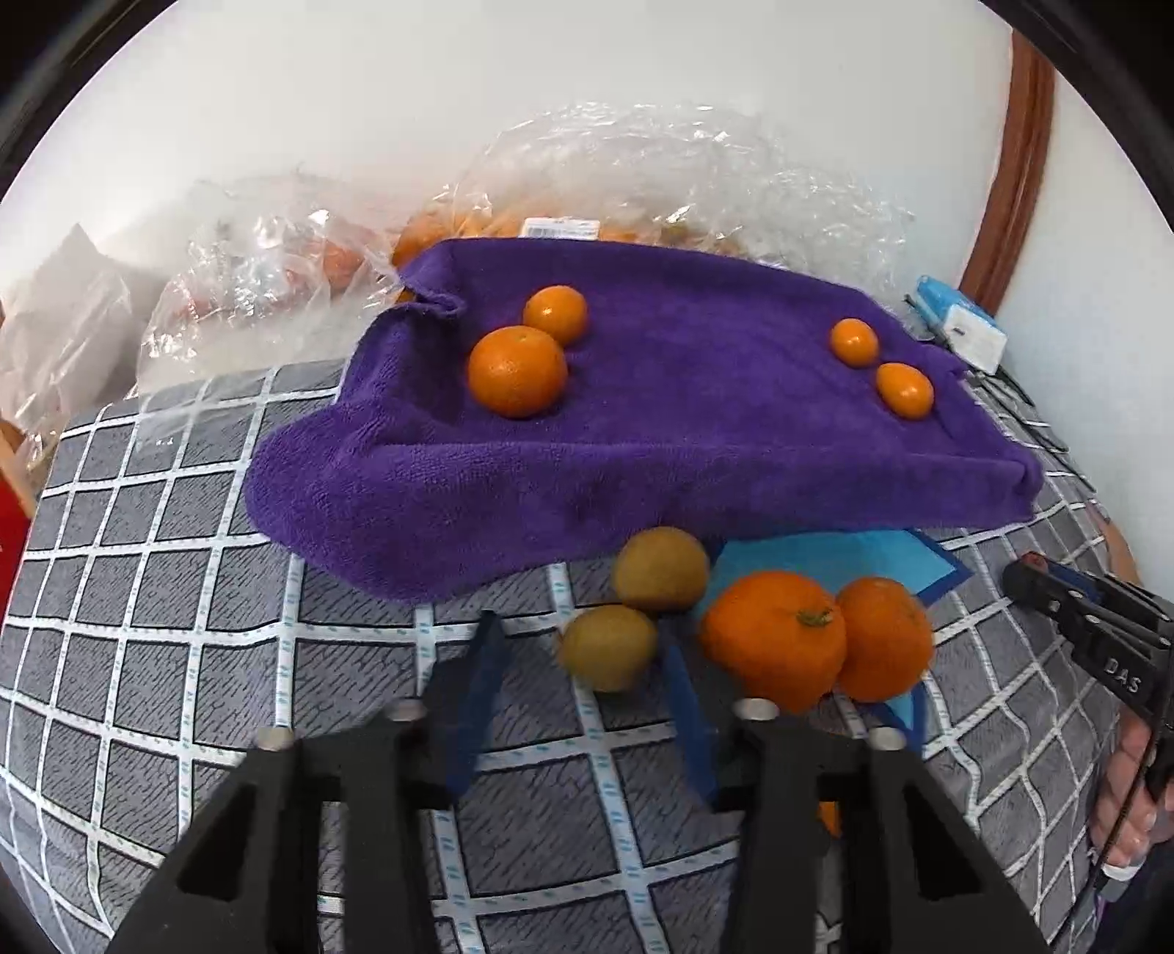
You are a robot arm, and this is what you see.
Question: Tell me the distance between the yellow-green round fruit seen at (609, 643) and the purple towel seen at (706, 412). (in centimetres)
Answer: 12.5

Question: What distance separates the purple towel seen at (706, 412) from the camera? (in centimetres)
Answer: 19.3

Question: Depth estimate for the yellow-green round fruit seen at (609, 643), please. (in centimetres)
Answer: 10.7

